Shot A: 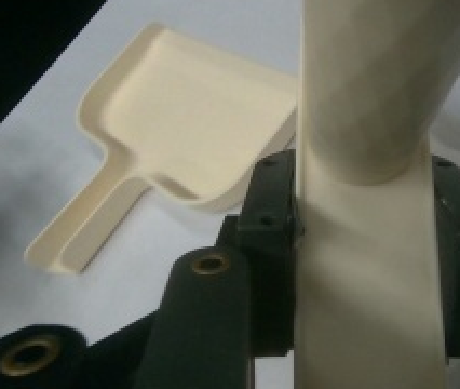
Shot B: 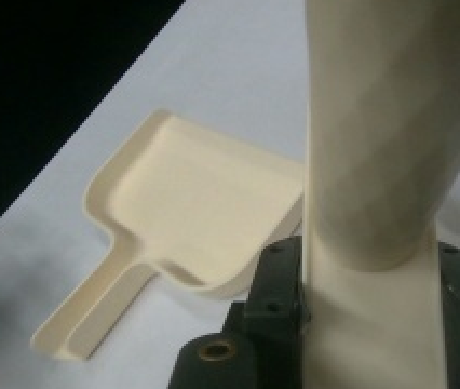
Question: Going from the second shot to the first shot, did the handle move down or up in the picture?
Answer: up

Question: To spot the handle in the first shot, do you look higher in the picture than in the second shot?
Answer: yes

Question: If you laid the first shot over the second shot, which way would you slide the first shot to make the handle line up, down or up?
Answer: down

